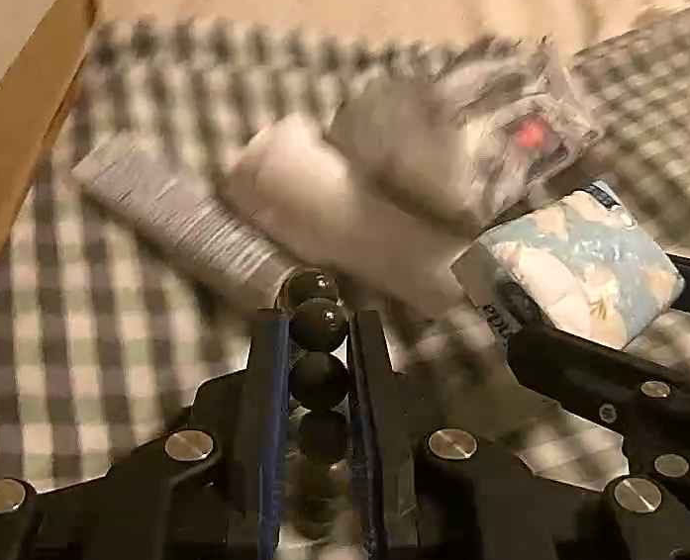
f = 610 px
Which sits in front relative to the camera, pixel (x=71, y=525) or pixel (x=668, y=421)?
pixel (x=71, y=525)
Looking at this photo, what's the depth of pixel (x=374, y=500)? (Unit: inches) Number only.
3.1
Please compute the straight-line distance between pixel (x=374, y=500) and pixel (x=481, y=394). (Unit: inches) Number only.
5.7
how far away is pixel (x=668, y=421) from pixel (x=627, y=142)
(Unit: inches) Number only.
8.6
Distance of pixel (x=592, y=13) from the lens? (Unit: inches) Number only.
15.8
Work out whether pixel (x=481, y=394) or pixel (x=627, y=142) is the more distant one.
pixel (x=627, y=142)
